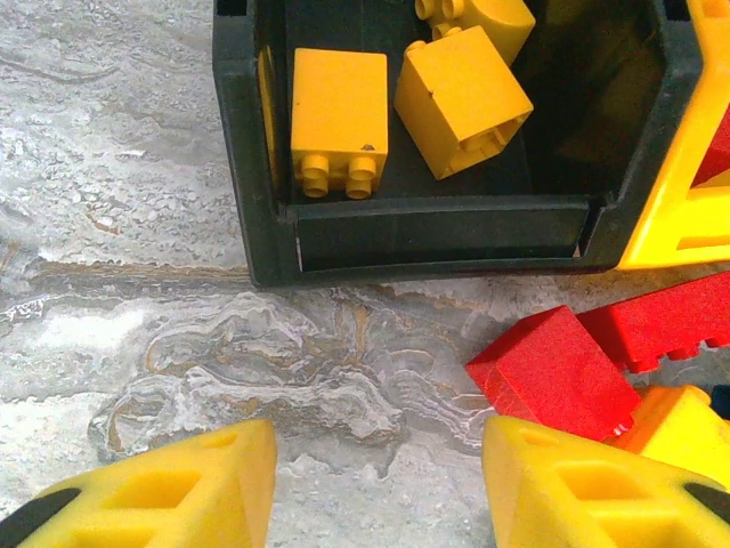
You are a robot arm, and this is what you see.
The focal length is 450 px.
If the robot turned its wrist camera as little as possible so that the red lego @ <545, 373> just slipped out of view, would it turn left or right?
left

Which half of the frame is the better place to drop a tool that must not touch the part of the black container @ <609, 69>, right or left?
left

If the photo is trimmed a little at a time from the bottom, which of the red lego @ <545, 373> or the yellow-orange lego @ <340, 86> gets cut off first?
the red lego

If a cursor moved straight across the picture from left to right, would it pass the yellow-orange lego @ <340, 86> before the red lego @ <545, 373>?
yes

